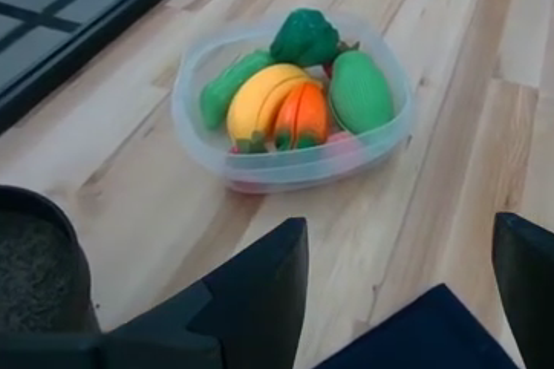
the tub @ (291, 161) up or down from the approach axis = Down.
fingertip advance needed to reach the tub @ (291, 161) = 20.5 cm.
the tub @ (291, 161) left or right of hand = Left.
